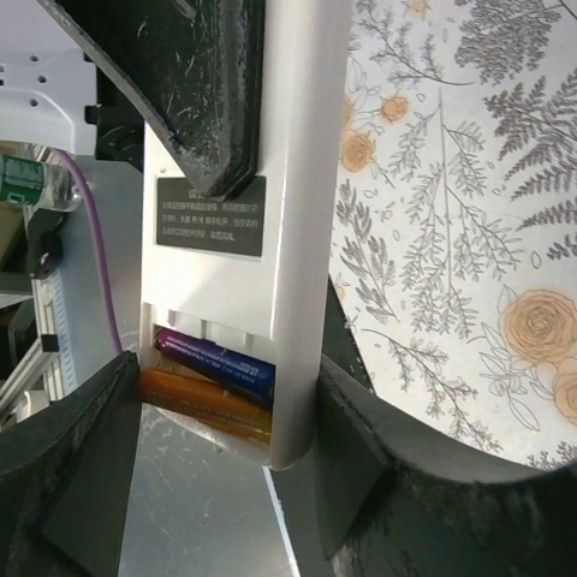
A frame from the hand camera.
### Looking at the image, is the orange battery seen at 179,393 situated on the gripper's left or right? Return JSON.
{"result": "left"}

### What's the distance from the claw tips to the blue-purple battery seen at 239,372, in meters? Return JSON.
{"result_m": 0.032}

